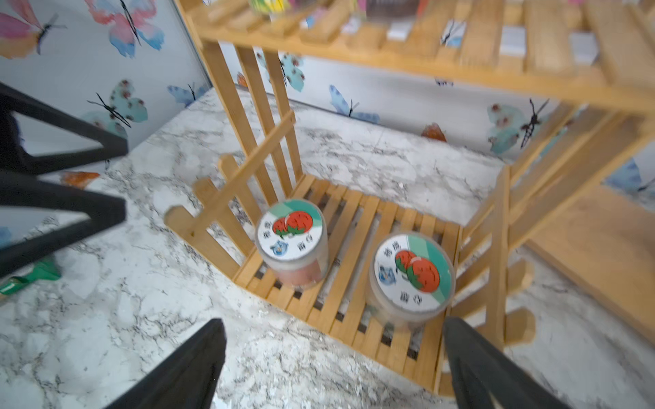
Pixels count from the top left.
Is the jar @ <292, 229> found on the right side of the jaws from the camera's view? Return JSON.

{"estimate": false}

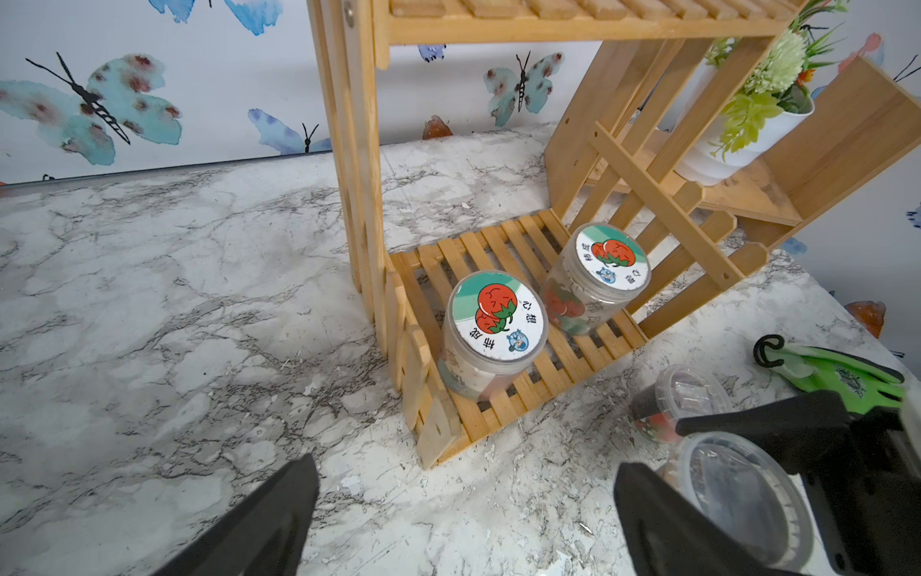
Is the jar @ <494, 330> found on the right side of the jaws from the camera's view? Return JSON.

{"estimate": true}

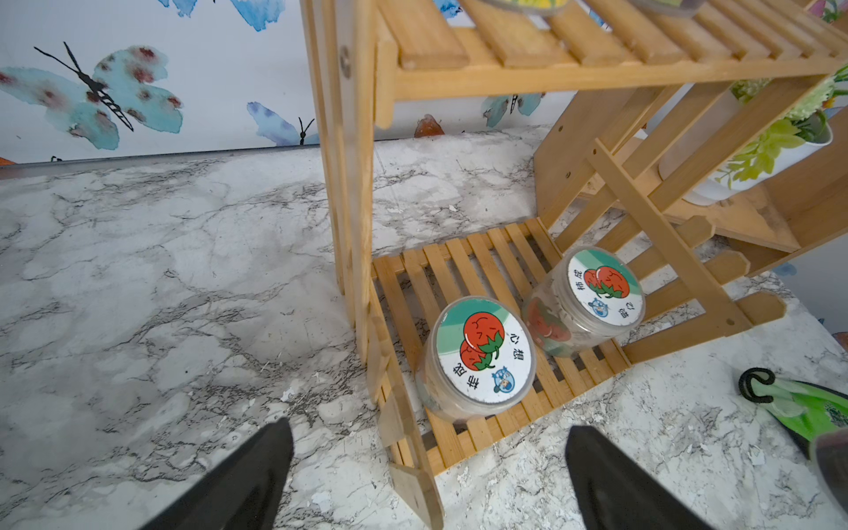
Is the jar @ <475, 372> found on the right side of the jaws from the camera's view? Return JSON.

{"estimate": true}

